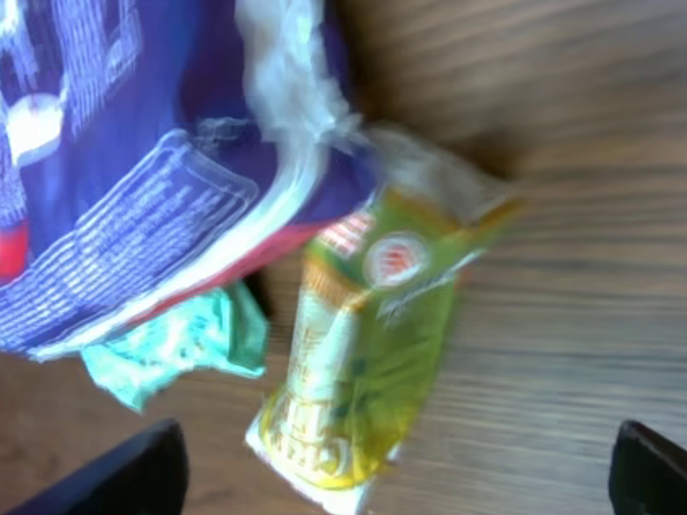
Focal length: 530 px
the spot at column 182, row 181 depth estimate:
10.6cm
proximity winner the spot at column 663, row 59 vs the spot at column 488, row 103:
The spot at column 663, row 59
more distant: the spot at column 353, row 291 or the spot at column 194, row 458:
The spot at column 194, row 458
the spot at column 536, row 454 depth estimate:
19.7cm
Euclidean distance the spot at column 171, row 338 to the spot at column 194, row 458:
10.5cm
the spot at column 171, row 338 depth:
22.4cm
